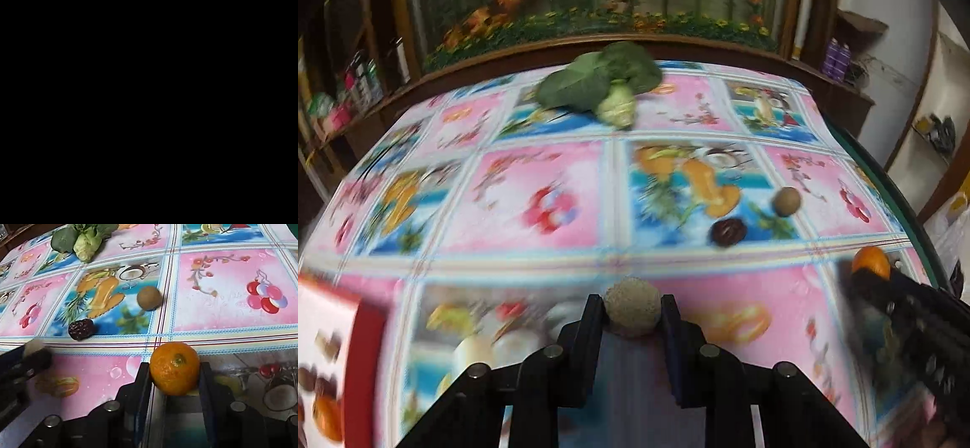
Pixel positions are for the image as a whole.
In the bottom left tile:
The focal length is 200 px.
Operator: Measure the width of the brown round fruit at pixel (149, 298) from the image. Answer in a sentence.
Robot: It's about 2.3 cm across.
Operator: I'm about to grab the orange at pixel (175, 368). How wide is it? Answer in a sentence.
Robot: That'd be about 2.8 cm.
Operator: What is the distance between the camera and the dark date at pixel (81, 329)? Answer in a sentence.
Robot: It's 16.8 cm away.
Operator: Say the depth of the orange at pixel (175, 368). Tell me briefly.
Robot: Approximately 10.2 cm.
